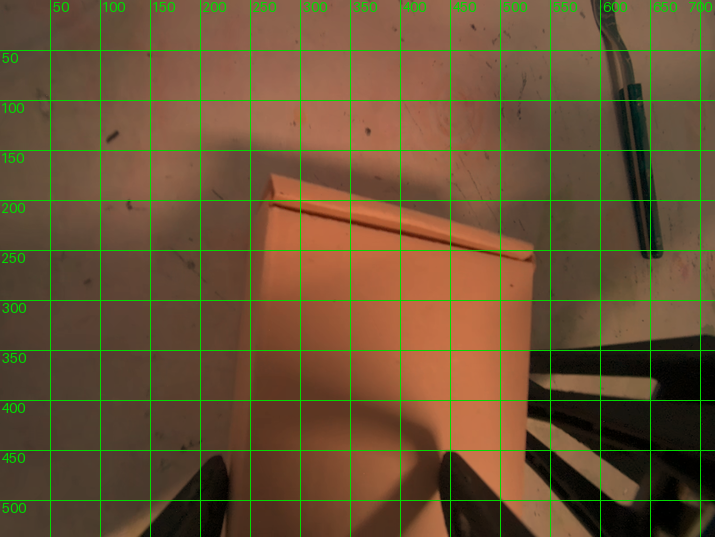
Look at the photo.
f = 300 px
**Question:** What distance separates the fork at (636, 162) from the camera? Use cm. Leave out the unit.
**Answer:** 24.5

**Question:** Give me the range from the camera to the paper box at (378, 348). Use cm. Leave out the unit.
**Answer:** 9.1

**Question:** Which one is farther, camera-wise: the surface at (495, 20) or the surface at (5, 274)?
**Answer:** surface at (495, 20)

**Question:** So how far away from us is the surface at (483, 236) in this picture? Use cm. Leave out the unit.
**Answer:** 11.4

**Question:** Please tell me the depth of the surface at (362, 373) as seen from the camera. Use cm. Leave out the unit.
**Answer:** 8.7

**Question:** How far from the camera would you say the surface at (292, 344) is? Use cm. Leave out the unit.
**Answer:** 8.0

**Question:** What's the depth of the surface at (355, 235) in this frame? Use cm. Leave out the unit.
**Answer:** 9.3

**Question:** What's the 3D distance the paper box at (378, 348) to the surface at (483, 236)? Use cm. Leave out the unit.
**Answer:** 5.6

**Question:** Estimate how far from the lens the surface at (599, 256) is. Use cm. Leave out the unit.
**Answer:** 22.5

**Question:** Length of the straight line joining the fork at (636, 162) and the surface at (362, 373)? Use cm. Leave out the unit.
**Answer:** 27.4

